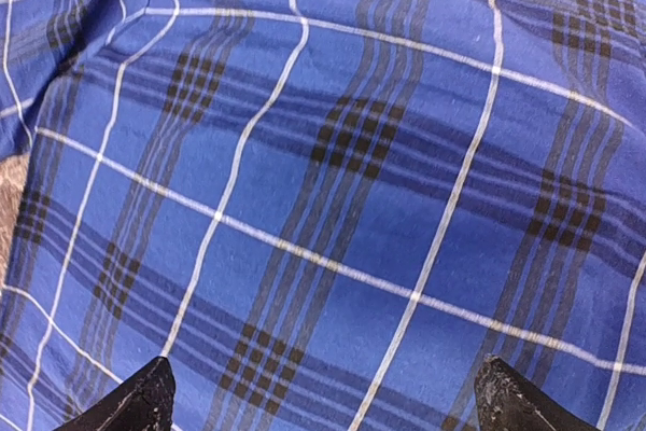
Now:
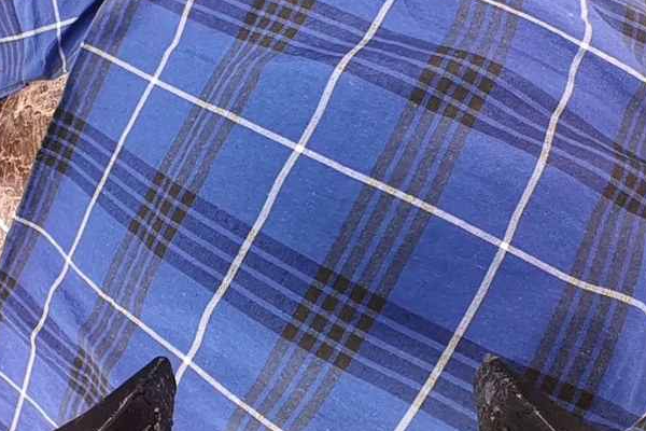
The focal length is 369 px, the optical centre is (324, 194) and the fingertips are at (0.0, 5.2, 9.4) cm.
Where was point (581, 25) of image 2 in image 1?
[492, 47]
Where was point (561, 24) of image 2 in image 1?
[467, 50]
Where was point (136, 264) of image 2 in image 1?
[101, 324]
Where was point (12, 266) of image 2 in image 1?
[6, 327]
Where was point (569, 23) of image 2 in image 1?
[476, 47]
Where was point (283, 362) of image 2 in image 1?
[224, 408]
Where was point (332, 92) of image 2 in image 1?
[240, 159]
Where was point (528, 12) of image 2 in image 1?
[430, 43]
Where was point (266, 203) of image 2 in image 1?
[195, 268]
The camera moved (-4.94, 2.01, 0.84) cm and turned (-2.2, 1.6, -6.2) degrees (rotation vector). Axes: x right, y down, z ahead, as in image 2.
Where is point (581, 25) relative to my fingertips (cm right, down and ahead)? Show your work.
In image 1: (492, 47)
Lens distortion: too large to triangulate
Depth ≈ 15.2 cm
Right of the camera ≈ 14.0 cm
Down from the camera ≈ -9.2 cm
Offset = (right, down, depth) - fingertips = (14.0, -9.2, 15.2) - (0.0, 5.2, 9.4) = (14.0, -14.4, 5.8) cm
Would the fingertips close on that exact spot? no
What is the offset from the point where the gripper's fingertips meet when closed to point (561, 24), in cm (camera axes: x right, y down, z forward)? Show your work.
In image 1: (467, 50)
Lens distortion: too large to triangulate
Depth ≈ 15.5 cm
Right of the camera ≈ 12.7 cm
Down from the camera ≈ -9.1 cm
Offset = (right, down, depth) - fingertips = (12.7, -9.1, 15.5) - (0.0, 5.2, 9.4) = (12.7, -14.3, 6.1) cm
Would the fingertips close on that exact spot? no
